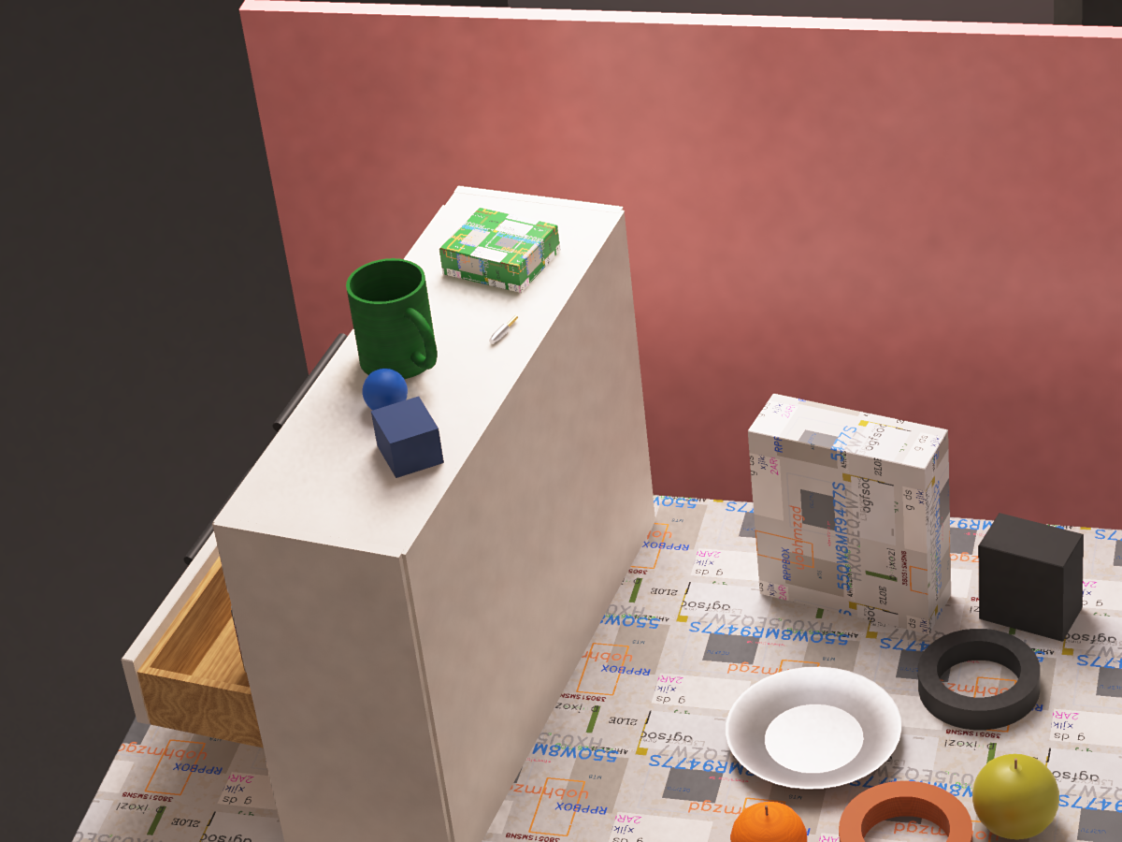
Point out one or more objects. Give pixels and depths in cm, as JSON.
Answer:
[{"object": "mug", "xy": [392, 317], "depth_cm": 236.4}]

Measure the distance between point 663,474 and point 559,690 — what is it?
502 millimetres

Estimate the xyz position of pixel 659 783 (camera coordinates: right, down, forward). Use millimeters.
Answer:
(88, 324, 2506)

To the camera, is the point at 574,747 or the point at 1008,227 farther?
the point at 1008,227

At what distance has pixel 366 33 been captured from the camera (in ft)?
9.172

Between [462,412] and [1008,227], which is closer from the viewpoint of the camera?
[462,412]

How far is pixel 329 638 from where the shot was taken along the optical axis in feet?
7.551

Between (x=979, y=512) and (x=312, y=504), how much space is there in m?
0.959

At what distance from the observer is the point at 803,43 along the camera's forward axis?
105.67 inches

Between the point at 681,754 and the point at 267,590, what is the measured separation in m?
0.453

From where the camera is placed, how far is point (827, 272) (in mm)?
2841

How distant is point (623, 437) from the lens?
8.763ft

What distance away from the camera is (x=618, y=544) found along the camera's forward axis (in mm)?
2704

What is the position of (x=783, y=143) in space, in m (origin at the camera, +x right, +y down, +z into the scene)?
(0.219, -0.273, 2.759)

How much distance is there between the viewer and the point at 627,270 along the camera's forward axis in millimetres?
2614

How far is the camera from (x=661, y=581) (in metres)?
2.727

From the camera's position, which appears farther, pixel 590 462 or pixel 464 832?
pixel 590 462

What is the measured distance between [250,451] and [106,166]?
36.44 inches
